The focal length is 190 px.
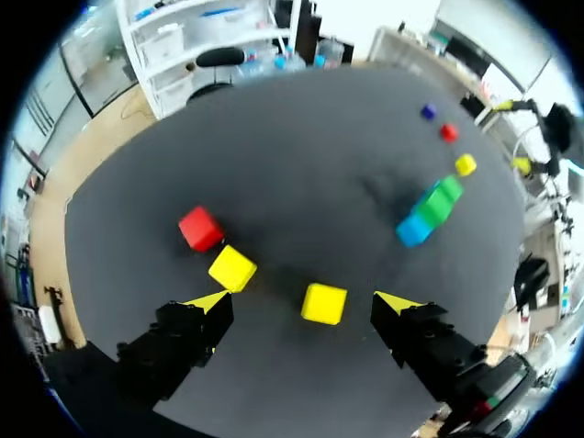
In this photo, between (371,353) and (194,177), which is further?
(194,177)

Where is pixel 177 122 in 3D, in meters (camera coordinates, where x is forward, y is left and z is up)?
(0.254, 0.194, 0.162)

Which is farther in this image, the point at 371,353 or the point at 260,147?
the point at 260,147

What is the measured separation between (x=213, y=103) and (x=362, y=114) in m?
0.262

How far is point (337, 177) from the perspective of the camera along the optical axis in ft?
0.760

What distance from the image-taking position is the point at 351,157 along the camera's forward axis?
246mm

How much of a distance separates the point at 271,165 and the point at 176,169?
130 millimetres

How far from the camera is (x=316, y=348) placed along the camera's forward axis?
159 millimetres

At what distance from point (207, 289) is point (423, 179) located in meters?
0.328

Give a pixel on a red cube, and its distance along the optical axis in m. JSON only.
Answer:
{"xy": [200, 227], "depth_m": 0.168}

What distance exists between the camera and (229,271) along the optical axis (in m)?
0.155

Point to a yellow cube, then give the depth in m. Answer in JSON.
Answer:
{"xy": [324, 303], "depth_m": 0.150}

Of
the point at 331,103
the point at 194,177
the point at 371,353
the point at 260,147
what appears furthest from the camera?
the point at 331,103

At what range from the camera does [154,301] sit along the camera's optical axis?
16.1 cm

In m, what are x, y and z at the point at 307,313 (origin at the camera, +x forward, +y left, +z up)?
(0.146, -0.012, -0.078)

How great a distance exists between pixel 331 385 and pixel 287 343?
0.233 ft

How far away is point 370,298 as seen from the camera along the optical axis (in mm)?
180

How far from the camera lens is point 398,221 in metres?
0.216

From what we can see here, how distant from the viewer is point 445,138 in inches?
11.61
